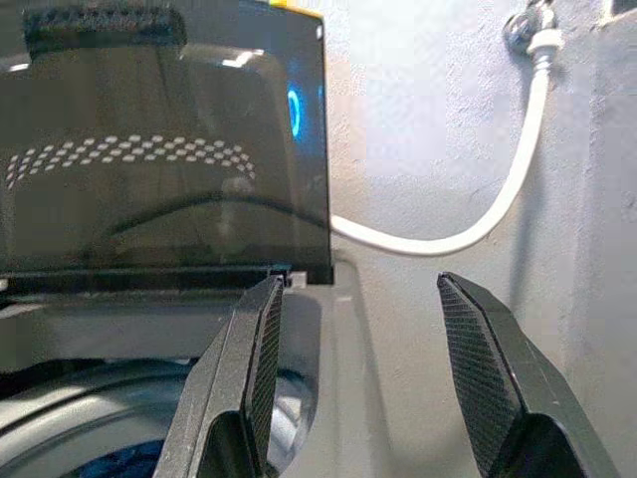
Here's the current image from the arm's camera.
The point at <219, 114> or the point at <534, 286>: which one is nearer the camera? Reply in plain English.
The point at <219, 114> is nearer the lens.

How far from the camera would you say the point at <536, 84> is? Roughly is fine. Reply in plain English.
Estimated at 45 centimetres.

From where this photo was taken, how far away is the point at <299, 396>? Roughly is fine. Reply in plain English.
Close to 44 centimetres.

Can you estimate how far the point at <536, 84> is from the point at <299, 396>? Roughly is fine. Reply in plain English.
It comes to 44 centimetres.

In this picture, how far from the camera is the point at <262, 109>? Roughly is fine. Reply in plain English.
Depth: 41 centimetres.

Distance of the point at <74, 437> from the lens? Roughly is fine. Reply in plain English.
Roughly 49 centimetres.

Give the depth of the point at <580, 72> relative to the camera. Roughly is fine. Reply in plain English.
Approximately 52 centimetres.

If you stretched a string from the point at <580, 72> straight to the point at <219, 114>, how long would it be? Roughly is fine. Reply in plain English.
Roughly 46 centimetres.

